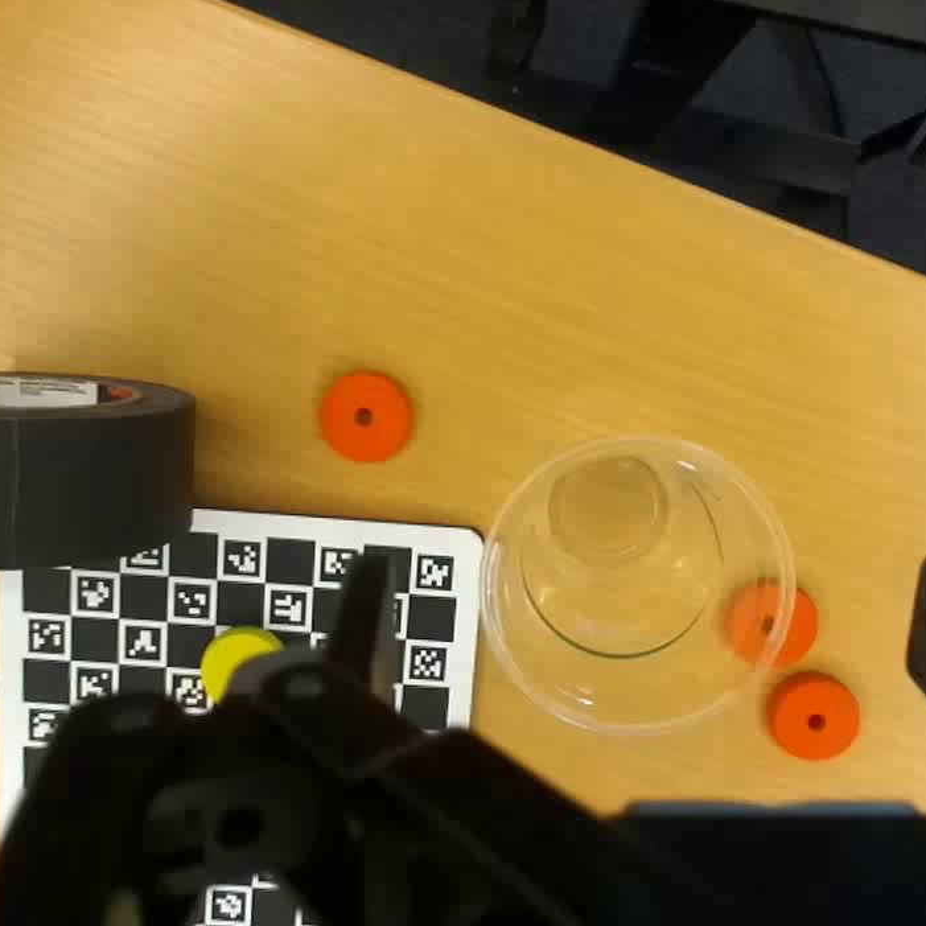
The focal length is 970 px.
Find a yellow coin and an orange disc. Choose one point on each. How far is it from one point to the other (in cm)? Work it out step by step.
Yellow coin: pixel (243, 643), depth ≈ 40.5 cm
Orange disc: pixel (361, 415), depth ≈ 39.5 cm
Gap in the image plane ≈ 10.8 cm
Depth gap = 40.5 - 39.5 = 1.0 cm
Total distance = √(gap in the image plane² + depth gap²) = √(10.8² + 1.0²) = 10.8 cm
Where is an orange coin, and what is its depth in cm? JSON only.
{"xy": [754, 604], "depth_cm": 39.7}
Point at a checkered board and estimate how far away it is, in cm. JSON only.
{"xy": [108, 626], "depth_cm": 40.5}
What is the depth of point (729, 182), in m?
1.34
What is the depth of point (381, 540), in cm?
40.0
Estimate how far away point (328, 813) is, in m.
0.10
